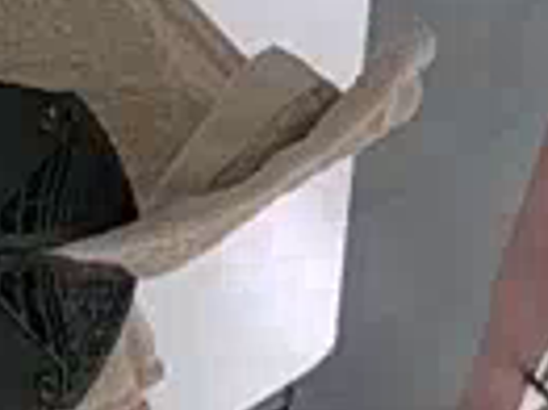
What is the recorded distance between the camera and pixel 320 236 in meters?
0.829

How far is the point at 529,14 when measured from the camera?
2573 millimetres

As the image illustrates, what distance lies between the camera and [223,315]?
2.744ft

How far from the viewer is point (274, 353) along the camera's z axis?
0.950 meters

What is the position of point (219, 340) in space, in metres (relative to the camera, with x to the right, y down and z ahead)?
(-0.047, 0.128, 0.868)

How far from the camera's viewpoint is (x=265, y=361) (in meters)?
0.953

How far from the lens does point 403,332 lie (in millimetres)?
3834

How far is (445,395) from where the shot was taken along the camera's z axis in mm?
4894

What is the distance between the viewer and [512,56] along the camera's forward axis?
105.46 inches

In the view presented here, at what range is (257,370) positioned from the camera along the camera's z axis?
95.6 centimetres
